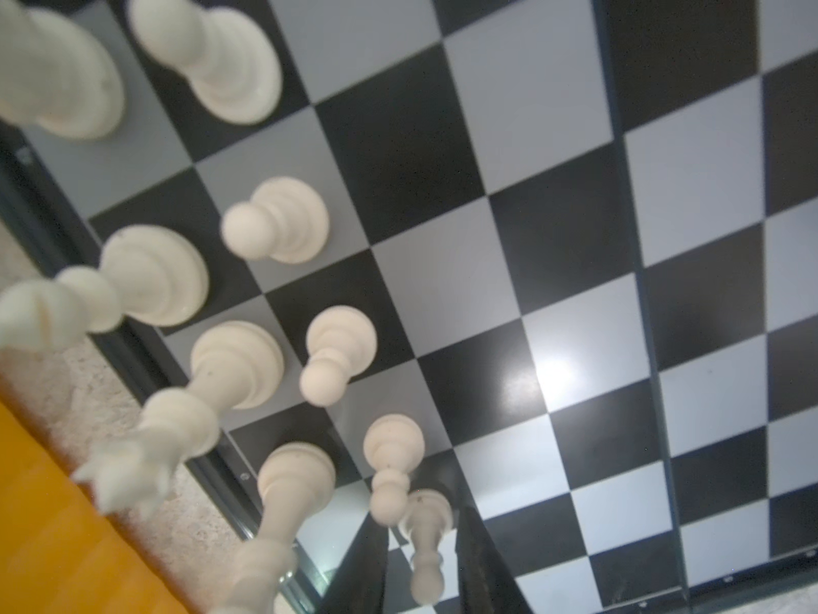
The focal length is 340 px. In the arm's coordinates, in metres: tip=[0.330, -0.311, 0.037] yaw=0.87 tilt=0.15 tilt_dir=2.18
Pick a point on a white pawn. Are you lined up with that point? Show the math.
White pawn: at (428, 516)
Spot straight below the gripper: (417, 526)
Error right in the picture: about 0.003 m
Error up in the picture: about 0.001 m
Picture right, in the arm's axes = (cos(yaw), sin(yaw)) = (cos(0.87), sin(0.87)) = (0.645, 0.764)
Picture up, in the arm's axes = (-sin(yaw), cos(yaw)) = (-0.764, 0.645)
Move = error right * picture right + error up * picture up = 0.003 * (0.645, 0.764) + 0.001 * (-0.764, 0.645) = (0.001, 0.003) m
New position = tip + move = (0.330, -0.311) + (0.001, 0.003) = (0.331, -0.308) m
Distance to move = sqrt(0.001^2 + 0.003^2) = 0.003 m
Lined up (within 0.02 m)? 0.003 < 0.02, so yes
